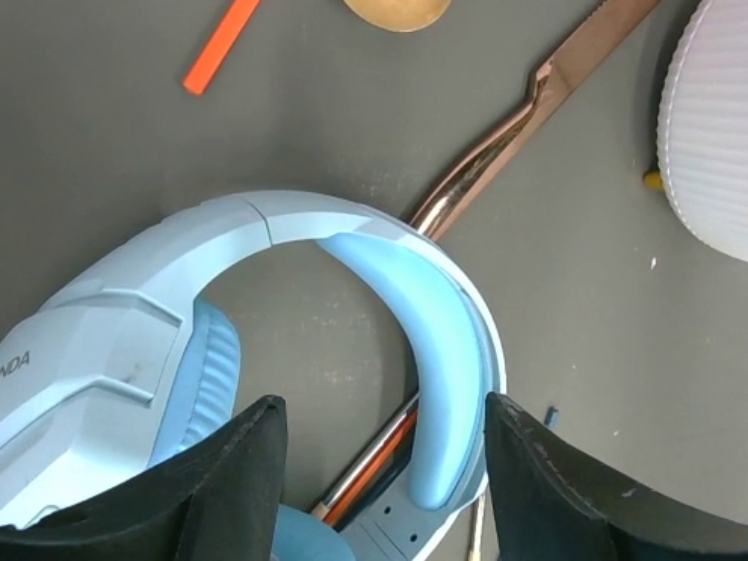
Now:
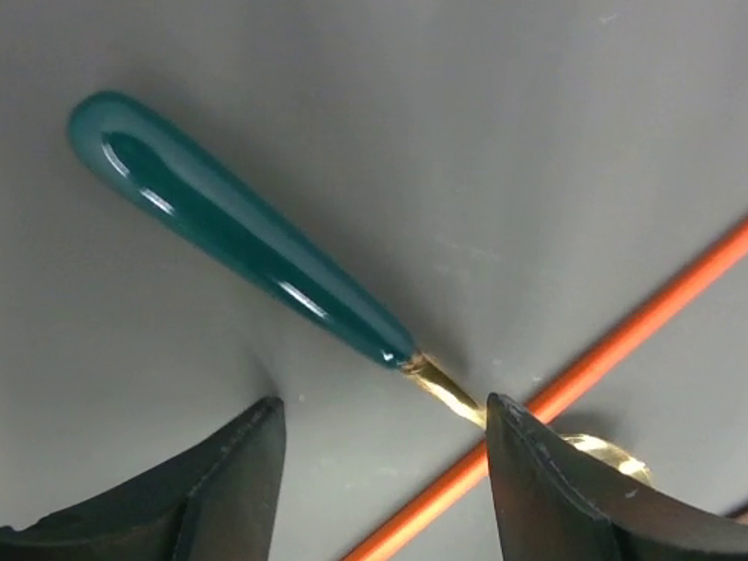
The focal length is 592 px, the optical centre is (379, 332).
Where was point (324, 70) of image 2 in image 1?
out of view
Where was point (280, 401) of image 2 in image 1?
on the gripper
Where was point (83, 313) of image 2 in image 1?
out of view
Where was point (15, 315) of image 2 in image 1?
out of view
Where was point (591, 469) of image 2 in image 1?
on the gripper
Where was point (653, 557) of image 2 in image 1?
on the gripper
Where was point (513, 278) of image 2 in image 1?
out of view
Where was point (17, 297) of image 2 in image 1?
out of view
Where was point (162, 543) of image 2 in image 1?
on the gripper
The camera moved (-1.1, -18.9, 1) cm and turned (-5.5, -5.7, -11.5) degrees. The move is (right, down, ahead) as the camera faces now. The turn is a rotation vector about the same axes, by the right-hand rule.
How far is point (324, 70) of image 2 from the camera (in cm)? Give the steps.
Match in image 1: out of view, so can't triangulate
Depth by eye ≈ 11.1 cm
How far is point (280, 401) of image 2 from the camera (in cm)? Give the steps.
Match in image 1: it moves with the camera, so can't triangulate
Depth by eye ≈ 14.2 cm
